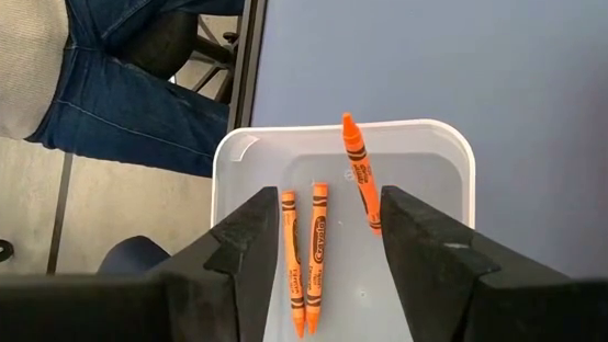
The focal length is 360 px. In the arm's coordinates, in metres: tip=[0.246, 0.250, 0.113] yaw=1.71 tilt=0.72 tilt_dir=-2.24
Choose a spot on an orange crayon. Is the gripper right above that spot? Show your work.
Orange crayon: pixel (355, 144)
Spot straight below the gripper: (415, 198)
Offset right in the image: about -0.008 m
Offset up in the image: about 0.024 m
Image right, in the arm's axes = (cos(yaw), sin(yaw)) = (cos(1.71), sin(1.71)) = (-0.139, 0.990)
Image up, in the arm's axes = (-sin(yaw), cos(yaw)) = (-0.990, -0.139)
Move = offset right * image right + offset up * image up = -0.008 * (-0.139, 0.990) + 0.024 * (-0.990, -0.139) = (-0.023, -0.011) m
Goal = tip + move = (0.246, 0.250) + (-0.023, -0.011) = (0.223, 0.239) m
Length of the move = sqrt((-0.023)^2 + (-0.011)^2) = 0.025 m
Lined up (within 0.02 m)? 0.025 >= 0.02, so no
